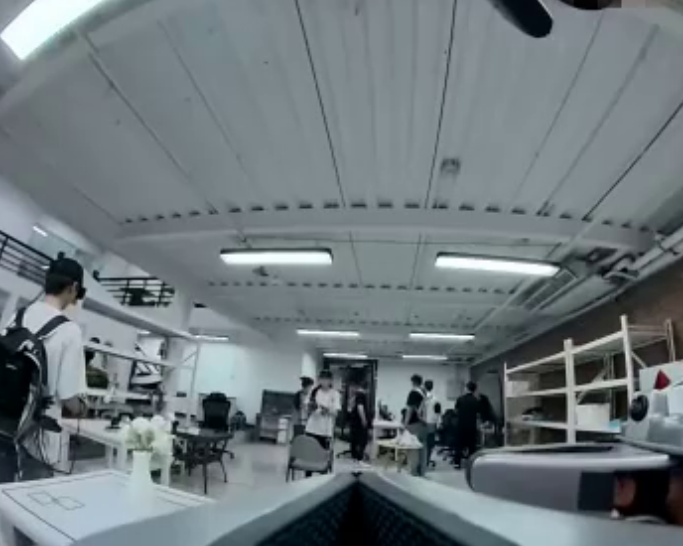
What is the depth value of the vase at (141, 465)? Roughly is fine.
0.7 meters
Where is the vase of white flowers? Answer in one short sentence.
The vase of white flowers is on the white table at the left.
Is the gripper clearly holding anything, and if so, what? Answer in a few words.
Nothing that can be seen
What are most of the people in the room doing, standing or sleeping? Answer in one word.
Standing
